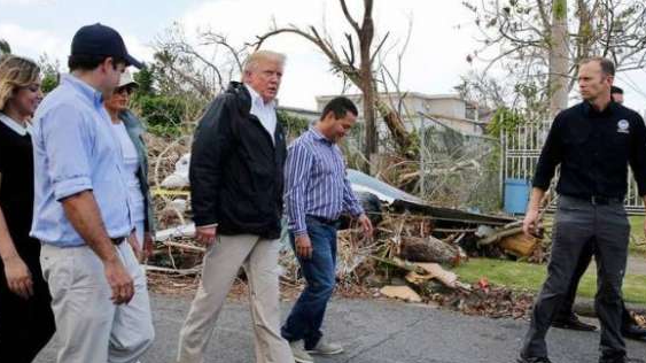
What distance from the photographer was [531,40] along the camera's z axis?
1588 cm

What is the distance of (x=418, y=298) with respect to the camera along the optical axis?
263 inches

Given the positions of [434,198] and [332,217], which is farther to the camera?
[434,198]

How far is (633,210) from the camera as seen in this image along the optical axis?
547 inches

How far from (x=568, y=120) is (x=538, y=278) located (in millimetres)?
3256

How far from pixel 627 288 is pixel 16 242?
591cm

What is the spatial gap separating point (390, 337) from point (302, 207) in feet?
5.28

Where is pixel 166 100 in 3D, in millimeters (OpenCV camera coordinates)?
(-3806, -1973, 15865)

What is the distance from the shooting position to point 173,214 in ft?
27.2

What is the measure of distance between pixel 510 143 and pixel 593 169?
1026cm

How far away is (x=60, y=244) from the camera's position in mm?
2596

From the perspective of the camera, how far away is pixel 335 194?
182 inches

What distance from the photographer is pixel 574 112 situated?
459 centimetres

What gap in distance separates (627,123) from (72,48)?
3.56m

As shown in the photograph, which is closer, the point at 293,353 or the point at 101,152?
the point at 101,152

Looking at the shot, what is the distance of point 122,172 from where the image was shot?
109 inches

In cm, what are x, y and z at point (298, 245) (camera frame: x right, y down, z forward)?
(-16, 42, 434)

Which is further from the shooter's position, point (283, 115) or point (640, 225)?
point (283, 115)

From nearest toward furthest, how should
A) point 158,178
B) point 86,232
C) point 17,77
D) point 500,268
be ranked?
point 86,232 → point 17,77 → point 500,268 → point 158,178

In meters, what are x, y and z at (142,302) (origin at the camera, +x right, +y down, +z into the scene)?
(-0.83, 0.56, 3.01)

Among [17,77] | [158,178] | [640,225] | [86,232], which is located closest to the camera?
[86,232]

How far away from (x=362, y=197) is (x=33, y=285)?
5.50 m

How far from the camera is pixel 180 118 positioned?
12.7m
